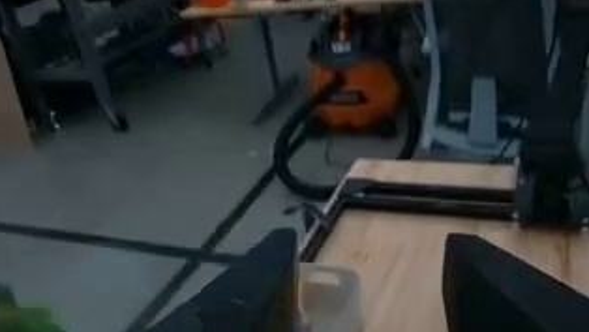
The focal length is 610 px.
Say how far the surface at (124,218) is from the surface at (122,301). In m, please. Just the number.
0.7

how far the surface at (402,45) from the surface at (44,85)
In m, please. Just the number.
2.5

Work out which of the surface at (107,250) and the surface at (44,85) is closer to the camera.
surface at (107,250)

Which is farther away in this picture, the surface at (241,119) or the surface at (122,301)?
surface at (241,119)

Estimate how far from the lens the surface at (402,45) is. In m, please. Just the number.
3.3

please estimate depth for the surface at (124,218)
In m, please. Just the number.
3.2

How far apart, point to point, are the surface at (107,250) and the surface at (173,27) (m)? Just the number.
2.3

